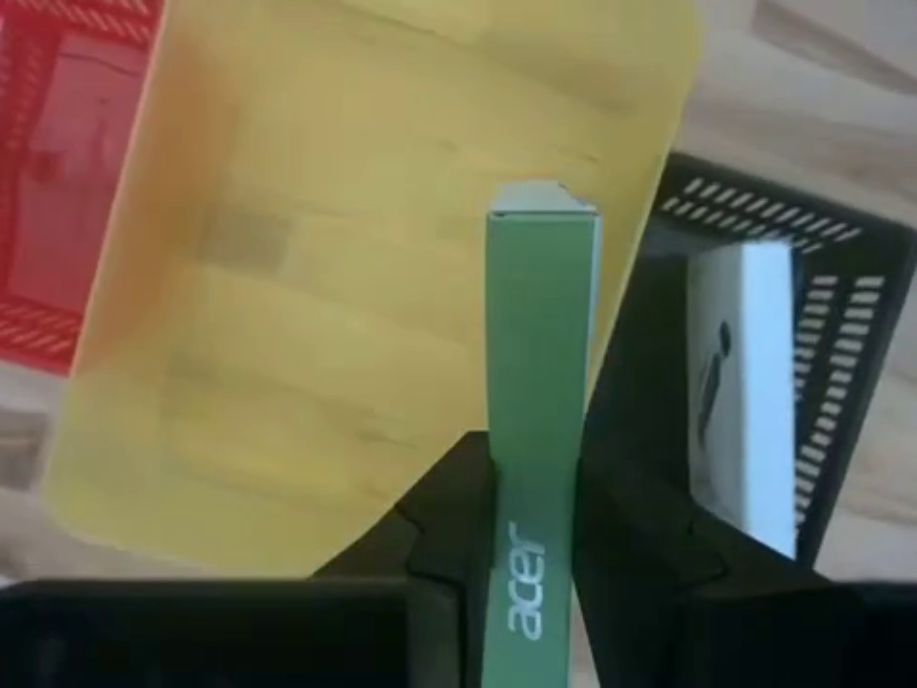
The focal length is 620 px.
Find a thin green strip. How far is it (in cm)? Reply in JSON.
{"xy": [539, 241], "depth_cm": 8.0}
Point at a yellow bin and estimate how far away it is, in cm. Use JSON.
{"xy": [277, 388], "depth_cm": 29.6}
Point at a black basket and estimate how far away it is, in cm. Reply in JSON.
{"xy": [719, 207], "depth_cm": 26.0}
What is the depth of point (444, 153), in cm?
28.9
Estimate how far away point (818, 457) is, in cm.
26.1
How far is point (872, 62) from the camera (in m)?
0.293
